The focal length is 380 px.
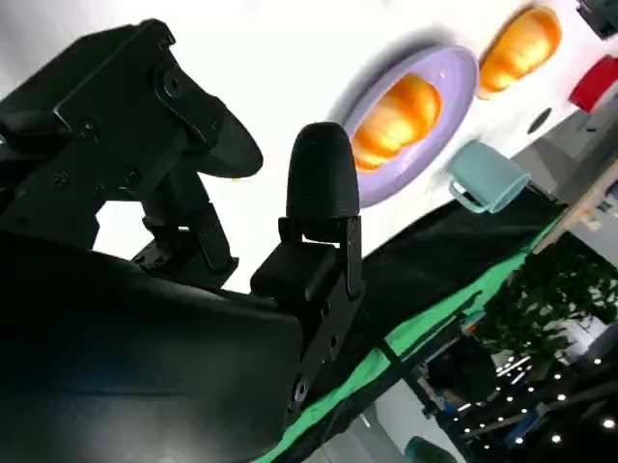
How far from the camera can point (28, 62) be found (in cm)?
17.5

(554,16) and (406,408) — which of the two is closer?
(554,16)

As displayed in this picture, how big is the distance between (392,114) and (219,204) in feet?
0.564

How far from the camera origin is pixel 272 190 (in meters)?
0.357

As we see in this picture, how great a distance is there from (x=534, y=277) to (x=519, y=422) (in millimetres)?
2615

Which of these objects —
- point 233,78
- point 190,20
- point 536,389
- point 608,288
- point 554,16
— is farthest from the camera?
point 536,389

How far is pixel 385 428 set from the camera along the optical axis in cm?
167.7

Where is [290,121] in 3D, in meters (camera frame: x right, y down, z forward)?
(-0.015, -0.092, 0.306)

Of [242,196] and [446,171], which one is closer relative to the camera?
[242,196]

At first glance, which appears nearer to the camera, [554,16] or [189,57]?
[189,57]

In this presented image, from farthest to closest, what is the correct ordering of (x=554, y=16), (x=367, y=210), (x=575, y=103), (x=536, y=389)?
(x=536, y=389) > (x=575, y=103) > (x=367, y=210) > (x=554, y=16)

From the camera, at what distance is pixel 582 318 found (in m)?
3.824

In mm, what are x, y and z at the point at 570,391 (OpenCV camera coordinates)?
(3482, 2090, 4995)

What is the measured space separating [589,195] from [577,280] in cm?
243.7

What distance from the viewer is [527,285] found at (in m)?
4.077

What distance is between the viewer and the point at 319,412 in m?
0.929

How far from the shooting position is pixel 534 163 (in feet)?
7.059

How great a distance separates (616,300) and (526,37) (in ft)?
13.981

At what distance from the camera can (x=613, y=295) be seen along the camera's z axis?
3.566 m

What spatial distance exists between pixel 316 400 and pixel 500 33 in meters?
0.778

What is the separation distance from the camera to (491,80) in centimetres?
42.1

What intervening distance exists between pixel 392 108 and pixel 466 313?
1.206 meters

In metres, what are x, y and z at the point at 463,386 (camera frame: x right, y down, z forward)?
(1.382, 1.356, 3.358)
